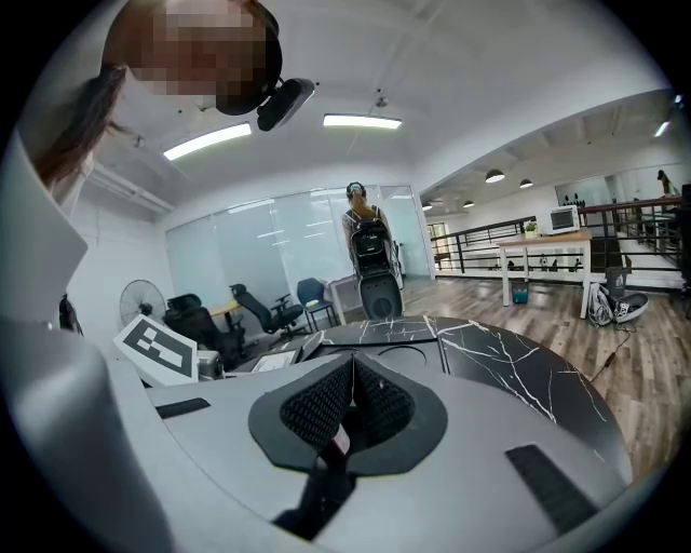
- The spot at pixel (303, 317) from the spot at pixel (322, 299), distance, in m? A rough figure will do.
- 0.5m
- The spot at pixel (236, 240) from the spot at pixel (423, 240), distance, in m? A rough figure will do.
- 3.9m
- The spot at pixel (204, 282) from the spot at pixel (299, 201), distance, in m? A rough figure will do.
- 2.3m
